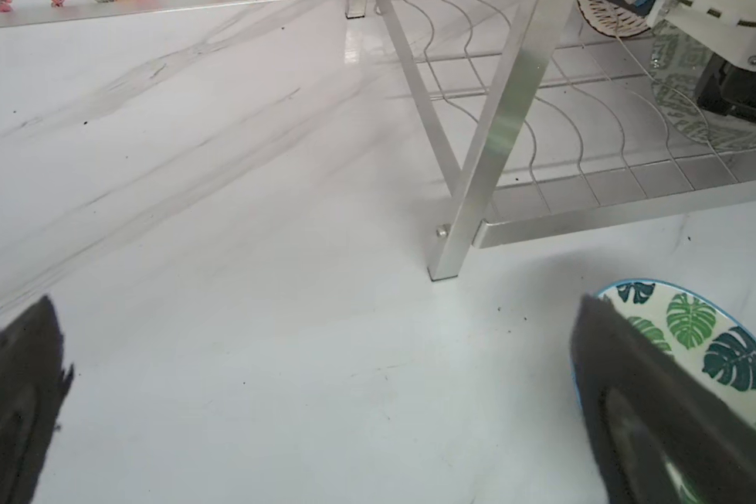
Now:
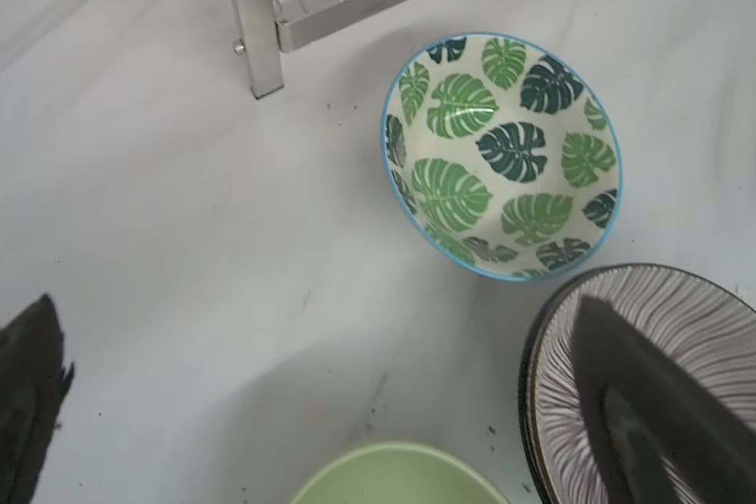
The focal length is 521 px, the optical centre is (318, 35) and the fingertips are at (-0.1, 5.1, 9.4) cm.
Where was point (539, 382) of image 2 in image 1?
out of view
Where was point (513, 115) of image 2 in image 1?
[695, 378]
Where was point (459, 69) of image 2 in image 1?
[641, 313]
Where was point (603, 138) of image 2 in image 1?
out of view
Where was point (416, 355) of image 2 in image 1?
out of view
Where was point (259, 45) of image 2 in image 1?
[458, 234]
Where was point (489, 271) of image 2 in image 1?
out of view
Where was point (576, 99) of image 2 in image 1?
out of view
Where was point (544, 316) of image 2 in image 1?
out of view
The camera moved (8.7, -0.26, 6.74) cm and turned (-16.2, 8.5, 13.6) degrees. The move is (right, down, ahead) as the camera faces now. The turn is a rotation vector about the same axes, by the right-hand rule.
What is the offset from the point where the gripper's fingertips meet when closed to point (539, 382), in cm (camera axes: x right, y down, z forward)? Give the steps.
In image 1: out of view, so can't triangulate
Depth by eye ≈ 21.3 cm
Right of the camera ≈ 9.1 cm
Down from the camera ≈ 13.3 cm
Offset = (right, down, depth) - fingertips = (9.1, 13.3, 21.3) - (-0.1, 5.1, 9.4) = (9.2, 8.2, 11.9) cm
Would the fingertips close on that exact spot? no
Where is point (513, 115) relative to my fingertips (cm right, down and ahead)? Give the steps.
In image 1: (695, 378)
Lens distortion: small
Without the rotation = (695, 378) rotated by (16.2, -8.5, -13.6) degrees = (598, 109)
Shift in x = 598 - 513 = 85 px
Pixels from centre = 598 - 318 = 280 px
Depth = (focal length * move right - pixels from centre * move ahead) / shift = (521 * 8.7 - 280 * 6.74) / 85 = (4532.7 - 1887.2) / 85 = 2645.5 / 85 = 31.1 cm
Right of the camera ≈ 11.7 cm
Down from the camera ≈ 4.5 cm
Offset = (right, down, depth) - fingertips = (11.7, 4.5, 31.1) - (-0.1, 5.1, 9.4) = (11.8, -0.6, 21.7) cm
Would the fingertips close on that exact spot? no
